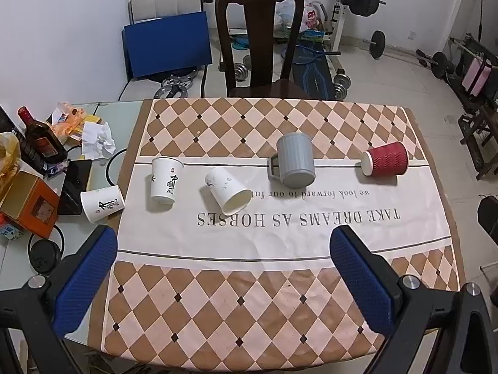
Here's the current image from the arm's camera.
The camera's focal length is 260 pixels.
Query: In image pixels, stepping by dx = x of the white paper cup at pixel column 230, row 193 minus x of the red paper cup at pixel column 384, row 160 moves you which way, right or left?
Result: Left.
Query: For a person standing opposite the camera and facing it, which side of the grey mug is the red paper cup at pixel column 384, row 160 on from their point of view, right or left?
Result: Left.
